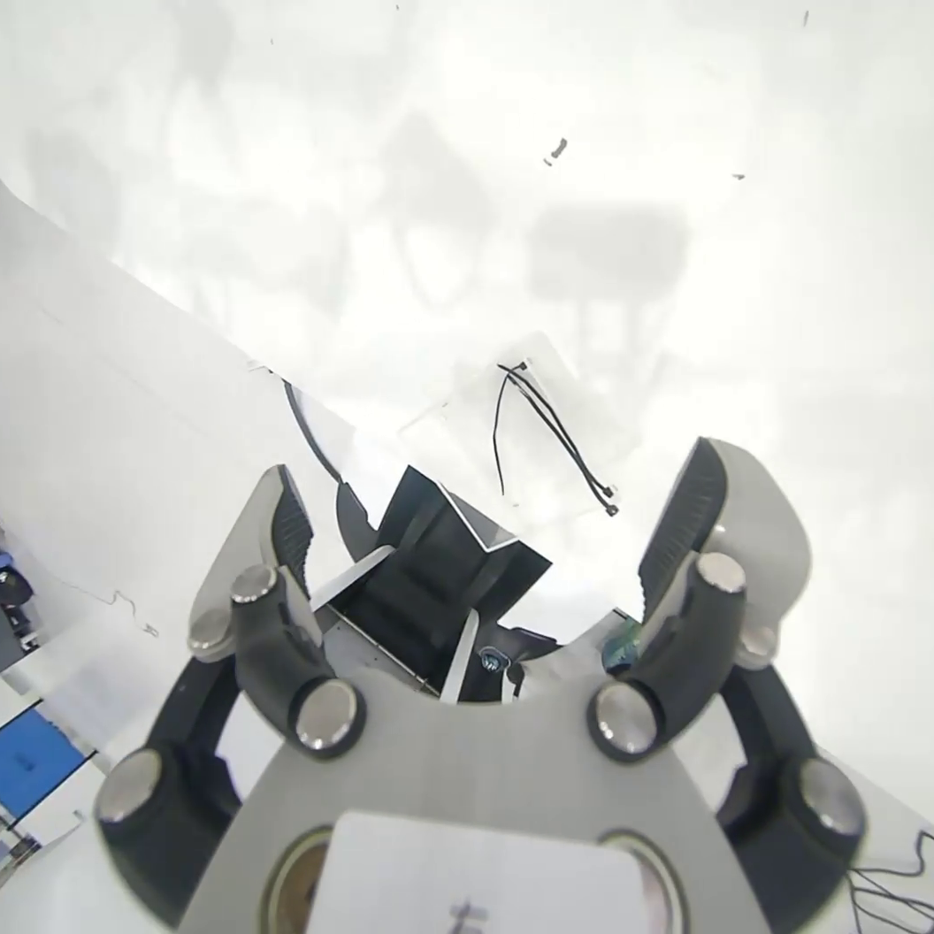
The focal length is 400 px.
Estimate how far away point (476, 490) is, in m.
0.277
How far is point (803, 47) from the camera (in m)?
0.139
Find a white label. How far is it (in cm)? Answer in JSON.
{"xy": [391, 874], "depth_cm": 4.7}
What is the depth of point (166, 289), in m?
0.317
